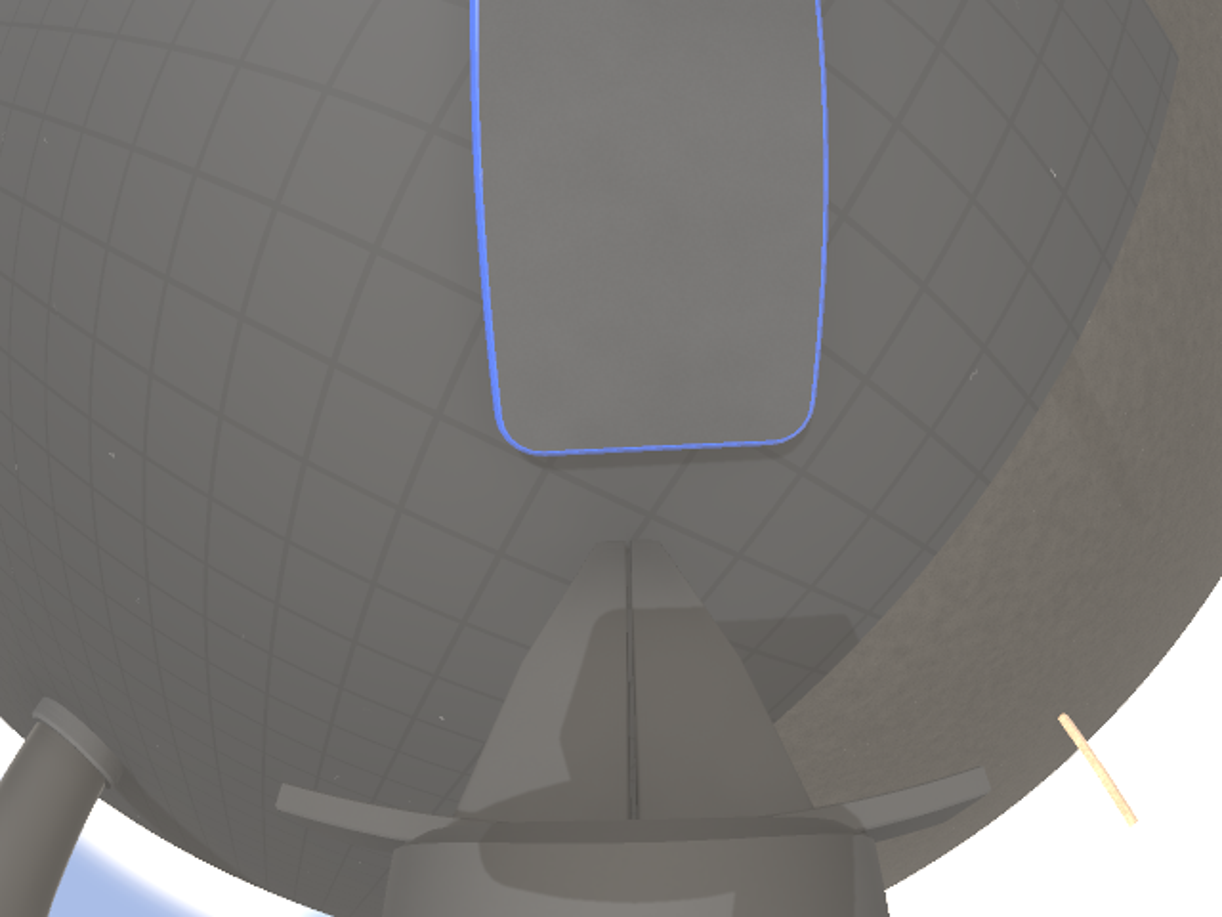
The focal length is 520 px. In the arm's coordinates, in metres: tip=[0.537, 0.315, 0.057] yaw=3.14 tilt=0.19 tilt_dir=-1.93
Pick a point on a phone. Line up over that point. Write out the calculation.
Phone: at (650, 220)
Spot straight below the gripper: (626, 532)
Offset right in the image ≈ 0.006 m
Offset up in the image ≈ 0.080 m
Image right, in the arm's axes = (cos(yaw), sin(yaw)) = (cos(3.14), sin(3.14)) = (-1.000, 0.002)
Image up, in the arm's axes = (-sin(yaw), cos(yaw)) = (-0.002, -1.000)
Move = offset right × image right + offset up × image up = 0.006 × (-1.000, 0.002) + 0.080 × (-0.002, -1.000) = (-0.006, -0.080) m
Goal = tip + move = (0.537, 0.315) + (-0.006, -0.080) = (0.531, 0.235) m
Distance to move = √((-0.006)² + (-0.080)²) = 0.080 m
Lined up before moving (within 0.02 m)? 0.080 ≥ 0.02, so no
